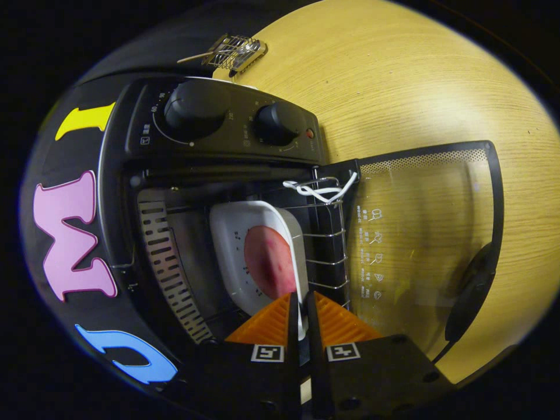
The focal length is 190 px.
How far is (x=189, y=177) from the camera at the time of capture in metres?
0.100

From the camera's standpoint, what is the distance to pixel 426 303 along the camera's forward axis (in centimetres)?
13.1

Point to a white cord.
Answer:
(321,191)

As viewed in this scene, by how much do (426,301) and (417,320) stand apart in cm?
3.3

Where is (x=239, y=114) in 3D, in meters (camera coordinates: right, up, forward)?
(-0.029, 0.073, 0.112)

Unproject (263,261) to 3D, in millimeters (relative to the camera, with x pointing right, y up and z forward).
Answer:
(-17, -58, 183)

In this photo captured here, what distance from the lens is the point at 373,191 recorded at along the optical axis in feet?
0.542

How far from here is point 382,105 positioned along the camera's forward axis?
0.471ft

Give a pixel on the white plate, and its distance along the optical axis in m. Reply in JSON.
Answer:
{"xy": [237, 245], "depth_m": 0.210}

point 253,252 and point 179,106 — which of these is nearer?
point 179,106

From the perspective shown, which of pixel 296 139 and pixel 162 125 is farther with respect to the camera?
pixel 296 139

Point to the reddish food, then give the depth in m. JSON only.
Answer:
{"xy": [269, 261], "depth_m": 0.175}

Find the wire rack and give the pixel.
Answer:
(326,245)

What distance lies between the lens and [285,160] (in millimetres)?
142

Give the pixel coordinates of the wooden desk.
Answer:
(419,88)

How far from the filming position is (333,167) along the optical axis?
15.5cm

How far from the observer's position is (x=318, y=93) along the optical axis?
189 millimetres

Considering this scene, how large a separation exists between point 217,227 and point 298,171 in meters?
0.124

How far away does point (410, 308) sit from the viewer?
143 millimetres

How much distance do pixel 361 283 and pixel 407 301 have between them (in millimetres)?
60

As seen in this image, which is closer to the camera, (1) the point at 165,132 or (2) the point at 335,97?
(1) the point at 165,132

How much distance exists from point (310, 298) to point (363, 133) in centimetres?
18.0

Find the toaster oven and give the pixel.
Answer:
[216,192]
